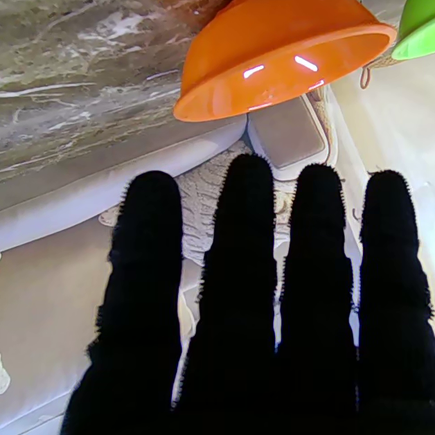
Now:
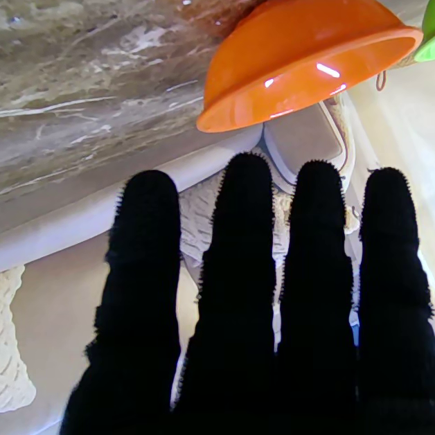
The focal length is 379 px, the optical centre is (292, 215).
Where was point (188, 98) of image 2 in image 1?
[169, 87]
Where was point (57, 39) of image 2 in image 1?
[31, 22]
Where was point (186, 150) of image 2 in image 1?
[169, 141]
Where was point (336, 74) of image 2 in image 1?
[315, 68]
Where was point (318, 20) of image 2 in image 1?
[293, 13]
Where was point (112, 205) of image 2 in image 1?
[97, 197]
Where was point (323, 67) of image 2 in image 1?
[301, 60]
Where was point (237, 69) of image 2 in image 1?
[213, 58]
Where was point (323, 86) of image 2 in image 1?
[302, 79]
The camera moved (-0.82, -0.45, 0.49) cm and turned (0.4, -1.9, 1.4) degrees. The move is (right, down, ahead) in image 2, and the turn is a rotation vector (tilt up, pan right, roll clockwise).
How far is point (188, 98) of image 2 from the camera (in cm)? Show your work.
Same point in image 1: (169, 87)
Lens distortion: small
Corrected for the turn = (169, 87) rotated by (-0.4, 1.9, -1.4) degrees = (180, 94)
Shift in x = 180 - 188 = -8 px, too small to triangulate
Depth ≈ 34.0 cm
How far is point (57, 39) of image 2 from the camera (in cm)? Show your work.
Same point in image 1: (31, 22)
Lens distortion: small
Corrected for the turn = (31, 22) rotated by (-0.4, 1.9, -1.4) degrees = (46, 36)
Shift in x = 46 - 57 = -11 px
Pixels from centre = 46 - 292 = -246 px
Depth = (focal length * move right - pixels from centre * move ahead) / shift = (379 * (-0.82) - (-246) * 0.49) / (-11) = (-310.78 - (-120.54)) / (-11) = -190.24 / (-11) = 17.3 cm
